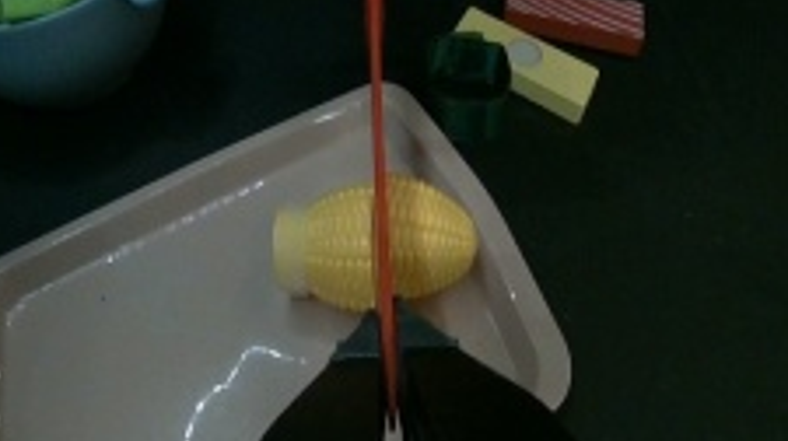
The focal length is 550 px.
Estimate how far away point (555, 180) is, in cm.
23.0
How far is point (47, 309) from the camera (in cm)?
20.0
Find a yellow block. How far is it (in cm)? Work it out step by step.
Pixel: (562, 85)
Opposite edges: (512, 83), (535, 40)
Apparent span = √((535 − 512)² + (83 − 40)²) = 49 px
Actual span ≈ 2.2 cm
Distance = focal length × actual span / apparent span = 550 × 2.2 / 49 = 24.7 cm
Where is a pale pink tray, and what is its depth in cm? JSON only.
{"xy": [110, 383], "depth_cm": 18.8}
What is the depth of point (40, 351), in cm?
19.2
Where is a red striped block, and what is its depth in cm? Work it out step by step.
Pixel: (541, 8)
Opposite edges: (505, 2), (642, 30)
Apparent span = √((642 − 505)² + (30 − 2)²) = 140 px
Actual span ≈ 6.6 cm
Distance = focal length × actual span / apparent span = 550 × 6.6 / 140 = 25.9 cm
